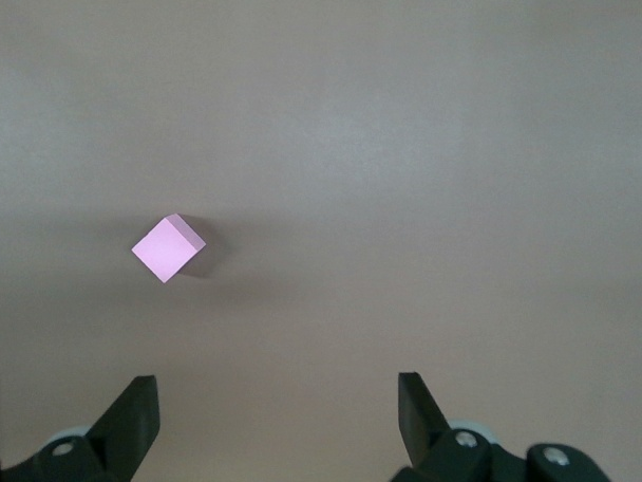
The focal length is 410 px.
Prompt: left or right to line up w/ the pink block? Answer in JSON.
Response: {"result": "left"}

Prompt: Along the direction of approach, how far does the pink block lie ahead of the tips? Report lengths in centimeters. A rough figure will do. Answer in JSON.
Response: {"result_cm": 36}

